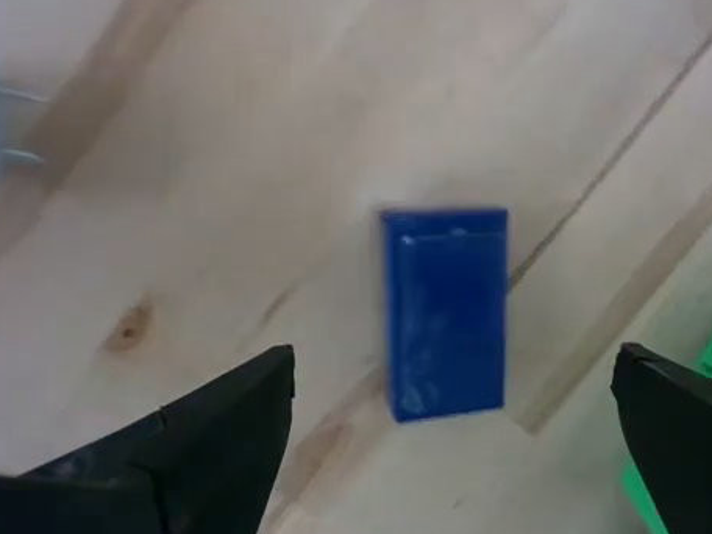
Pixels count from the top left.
Query: Please tell me the depth of the blue block at x=444, y=309 as seen from the camera. (in centimeters)
Result: Roughly 13.9 centimeters from the viewpoint.
Query: Between point x=408, y=377 and the blue block at x=444, y=309, what's the distance, in centimeters?
Result: Close to 2.2 centimeters.
Query: What's the camera depth reading for point x=327, y=220, in centimeters?
Result: It's 14.6 centimeters away.
Query: Where along the depth axis is point x=219, y=213, counting from the camera, in centimeters?
Result: It's about 14.3 centimeters away.
Query: If I drew a straight line from point x=327, y=220 to point x=219, y=213, how long would it be, in centimeters?
Result: Best guess: 2.9 centimeters.
Query: how far apart point x=506, y=394 and point x=615, y=242
(in centimeters)
Result: Approximately 6.1 centimeters.
Query: Give me the range from the camera to point x=274, y=403. (in centimeters)
Result: The depth is 9.3 centimeters.
